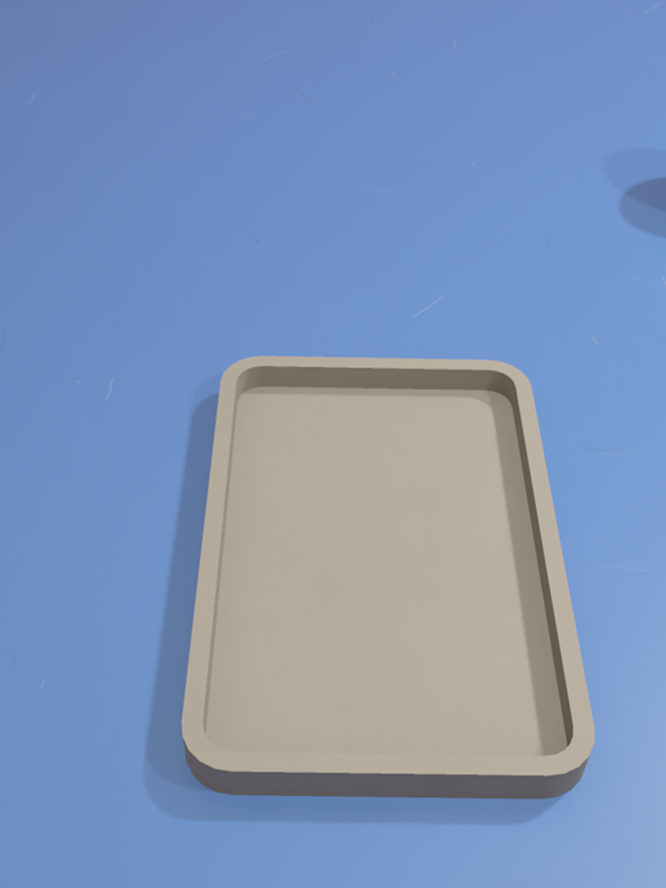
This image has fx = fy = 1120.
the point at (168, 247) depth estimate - 54.4 cm.
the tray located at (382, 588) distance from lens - 39.4 cm.
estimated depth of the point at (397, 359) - 46.5 cm.
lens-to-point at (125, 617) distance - 38.6 cm.
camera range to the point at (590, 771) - 34.8 cm.
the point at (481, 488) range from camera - 42.9 cm.
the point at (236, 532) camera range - 41.1 cm.
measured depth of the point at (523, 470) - 43.5 cm.
